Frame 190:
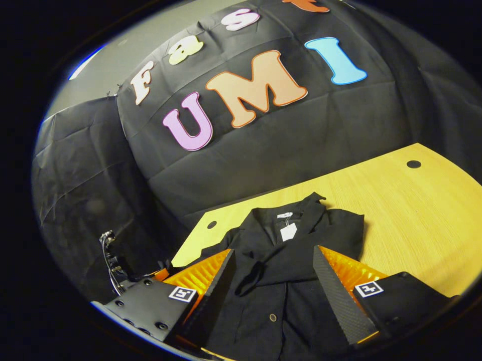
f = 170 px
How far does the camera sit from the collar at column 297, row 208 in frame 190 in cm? Its depth is about 45.5 cm.
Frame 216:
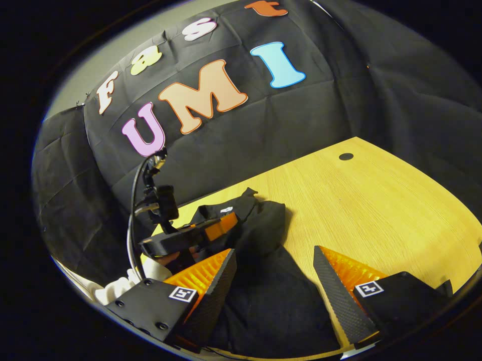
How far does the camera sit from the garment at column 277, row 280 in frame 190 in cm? About 26.2 cm from the camera.
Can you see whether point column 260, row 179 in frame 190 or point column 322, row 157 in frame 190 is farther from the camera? Point column 260, row 179 in frame 190, it's more distant.
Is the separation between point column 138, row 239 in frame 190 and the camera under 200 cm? yes
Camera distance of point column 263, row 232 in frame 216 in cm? Maybe 33.9 cm.
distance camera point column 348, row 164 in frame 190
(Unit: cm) 57.8 cm or so.
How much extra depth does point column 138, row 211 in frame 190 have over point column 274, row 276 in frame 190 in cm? 61.8 cm farther.
